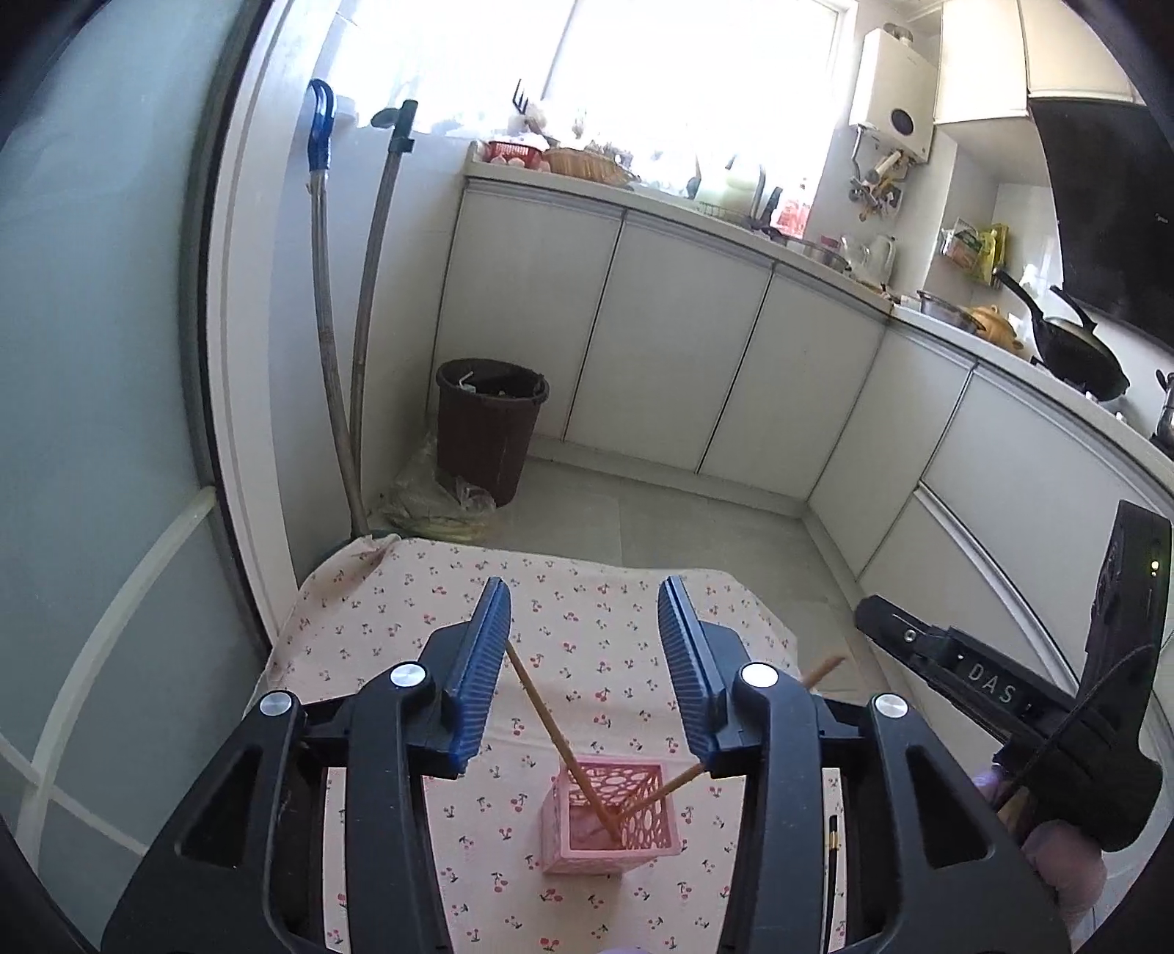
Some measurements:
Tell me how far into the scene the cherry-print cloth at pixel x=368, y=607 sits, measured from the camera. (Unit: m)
Close to 0.433 m.
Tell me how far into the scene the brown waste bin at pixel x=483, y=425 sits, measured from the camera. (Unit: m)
Close to 0.926 m.
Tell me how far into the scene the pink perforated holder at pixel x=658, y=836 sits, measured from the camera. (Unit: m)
Close to 0.232 m.
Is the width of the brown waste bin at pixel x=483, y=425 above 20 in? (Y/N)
N
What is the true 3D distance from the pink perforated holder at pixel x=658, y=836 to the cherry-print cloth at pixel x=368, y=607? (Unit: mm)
My estimate is 362 mm.
